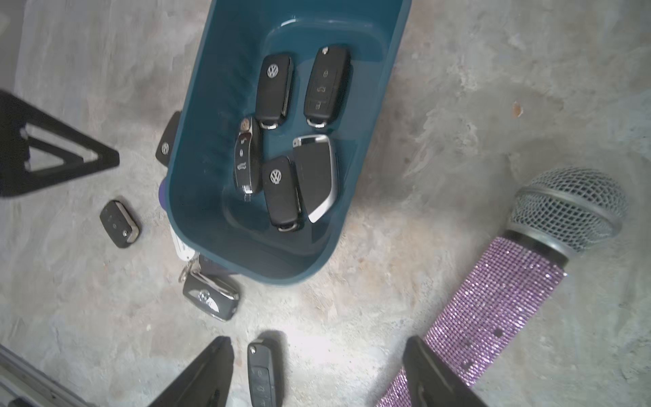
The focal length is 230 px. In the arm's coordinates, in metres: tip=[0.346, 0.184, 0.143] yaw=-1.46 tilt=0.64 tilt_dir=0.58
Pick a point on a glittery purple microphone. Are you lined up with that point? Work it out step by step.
Glittery purple microphone: at (492, 306)
Going straight down, the gripper lands at: (360, 283)
Offset right in the image ≈ 0.093 m
Offset up in the image ≈ 0.000 m
Image right, in the arm's axes = (cos(yaw), sin(yaw)) = (cos(-1.46), sin(-1.46)) = (0.111, -0.994)
Image up, in the arm's axes = (-sin(yaw), cos(yaw)) = (0.994, 0.111)
Move = offset right × image right + offset up × image up = 0.093 × (0.111, -0.994) + 0.000 × (0.994, 0.111) = (0.010, -0.092) m
New position = tip + move = (0.346, 0.184) + (0.010, -0.092) = (0.356, 0.092) m
Length of the move = √(0.010² + (-0.092)²) = 0.093 m
Lined up (within 0.02 m)? 0.093 ≥ 0.02, so no
